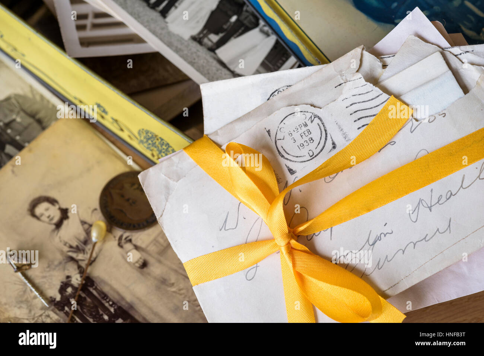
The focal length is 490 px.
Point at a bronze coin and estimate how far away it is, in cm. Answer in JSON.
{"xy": [126, 203], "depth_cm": 27.1}
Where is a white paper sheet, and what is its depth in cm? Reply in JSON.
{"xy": [408, 29], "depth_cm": 20.0}
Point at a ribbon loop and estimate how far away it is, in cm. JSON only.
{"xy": [297, 256], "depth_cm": 18.4}
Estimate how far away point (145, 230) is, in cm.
26.6
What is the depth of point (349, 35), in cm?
23.3
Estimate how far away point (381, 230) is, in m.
0.187
